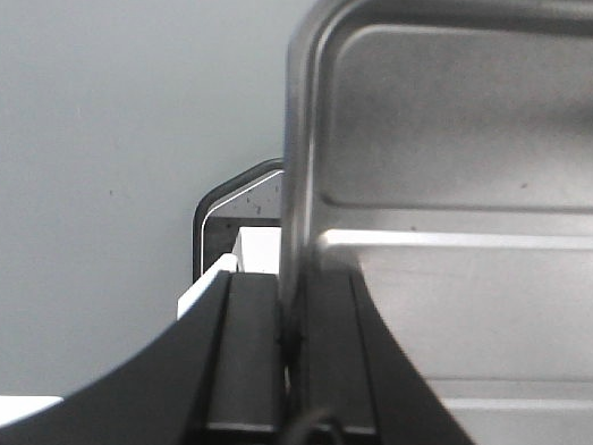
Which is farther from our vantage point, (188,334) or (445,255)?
(445,255)

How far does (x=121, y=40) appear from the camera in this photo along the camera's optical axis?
88.8 centimetres

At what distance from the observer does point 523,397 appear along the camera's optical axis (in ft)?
0.536

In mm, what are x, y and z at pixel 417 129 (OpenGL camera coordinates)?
(28, 22, -132)

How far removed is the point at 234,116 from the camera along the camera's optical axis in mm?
961

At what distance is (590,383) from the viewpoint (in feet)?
0.542

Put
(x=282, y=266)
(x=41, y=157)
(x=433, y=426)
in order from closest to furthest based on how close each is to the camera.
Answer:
(x=433, y=426) < (x=282, y=266) < (x=41, y=157)

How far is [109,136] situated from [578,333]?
0.893 meters

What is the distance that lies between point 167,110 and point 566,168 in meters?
0.853

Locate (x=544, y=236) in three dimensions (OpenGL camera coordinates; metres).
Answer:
(0.064, -0.003, -0.149)

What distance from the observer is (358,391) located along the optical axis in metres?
0.084

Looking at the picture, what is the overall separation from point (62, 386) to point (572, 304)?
135.4 cm

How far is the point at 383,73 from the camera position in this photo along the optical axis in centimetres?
12.6

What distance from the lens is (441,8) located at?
0.393 feet

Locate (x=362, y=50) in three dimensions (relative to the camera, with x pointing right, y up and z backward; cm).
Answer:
(1.5, 3.8, -12.4)

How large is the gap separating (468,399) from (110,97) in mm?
875

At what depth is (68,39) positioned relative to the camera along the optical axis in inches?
35.31

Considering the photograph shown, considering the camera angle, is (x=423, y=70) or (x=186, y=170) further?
(x=186, y=170)

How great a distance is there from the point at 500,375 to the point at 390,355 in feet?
0.267

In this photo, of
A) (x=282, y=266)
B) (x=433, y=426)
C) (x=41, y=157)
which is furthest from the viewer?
(x=41, y=157)

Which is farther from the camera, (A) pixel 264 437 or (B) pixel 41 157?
(B) pixel 41 157

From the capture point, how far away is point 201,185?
41.61 inches

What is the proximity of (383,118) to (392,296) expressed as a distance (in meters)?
0.046
